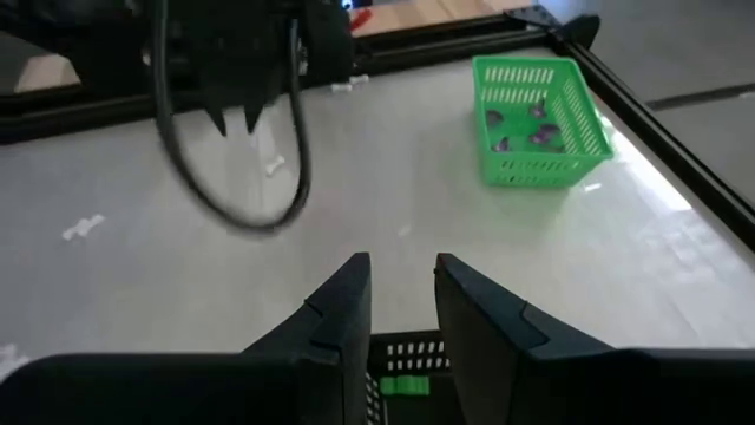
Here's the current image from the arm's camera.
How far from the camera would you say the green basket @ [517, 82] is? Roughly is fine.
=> 43 centimeters
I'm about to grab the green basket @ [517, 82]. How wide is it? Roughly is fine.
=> 11 centimeters
